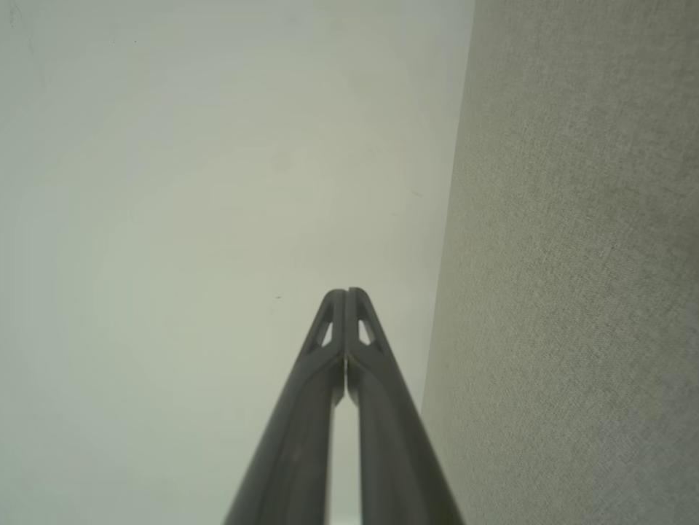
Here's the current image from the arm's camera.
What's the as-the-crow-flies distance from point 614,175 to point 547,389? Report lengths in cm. 13.3cm
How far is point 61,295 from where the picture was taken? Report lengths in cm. 47.5cm
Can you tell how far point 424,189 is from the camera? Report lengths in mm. 515mm
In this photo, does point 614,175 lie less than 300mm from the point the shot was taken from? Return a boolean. true
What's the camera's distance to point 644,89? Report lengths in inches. 5.8in
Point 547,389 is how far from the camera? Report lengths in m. 0.217m
